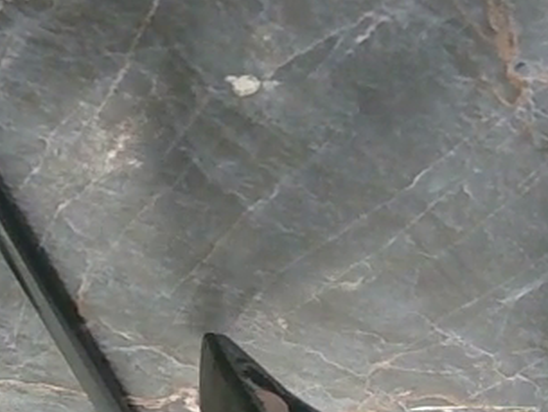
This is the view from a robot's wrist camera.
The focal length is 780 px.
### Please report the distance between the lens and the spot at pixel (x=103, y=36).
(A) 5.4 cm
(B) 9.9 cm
B

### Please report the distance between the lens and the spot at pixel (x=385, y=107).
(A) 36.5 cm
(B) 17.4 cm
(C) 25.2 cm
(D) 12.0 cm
D

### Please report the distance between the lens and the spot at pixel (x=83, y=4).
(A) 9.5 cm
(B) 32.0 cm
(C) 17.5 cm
A

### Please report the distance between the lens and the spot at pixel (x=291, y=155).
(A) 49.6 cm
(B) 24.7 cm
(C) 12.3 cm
C

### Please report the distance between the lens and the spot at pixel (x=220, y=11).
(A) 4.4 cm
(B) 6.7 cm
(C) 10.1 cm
C

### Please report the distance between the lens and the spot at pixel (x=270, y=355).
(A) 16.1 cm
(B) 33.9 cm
A

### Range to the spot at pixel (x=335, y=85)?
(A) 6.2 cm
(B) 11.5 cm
B

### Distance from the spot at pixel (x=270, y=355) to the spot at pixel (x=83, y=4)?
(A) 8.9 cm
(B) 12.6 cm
A

